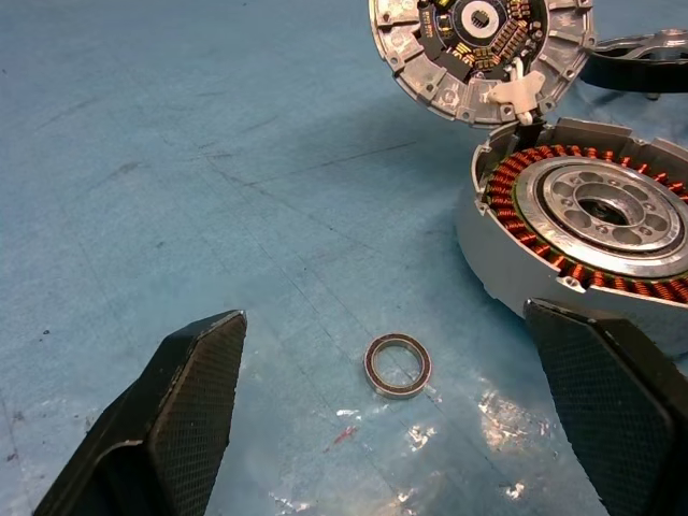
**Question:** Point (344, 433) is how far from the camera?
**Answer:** 11.8 centimetres

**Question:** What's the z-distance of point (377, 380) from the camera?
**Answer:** 12.6 centimetres

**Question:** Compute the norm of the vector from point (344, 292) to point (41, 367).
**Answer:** 9.7 centimetres

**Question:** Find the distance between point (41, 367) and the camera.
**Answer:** 12.6 centimetres

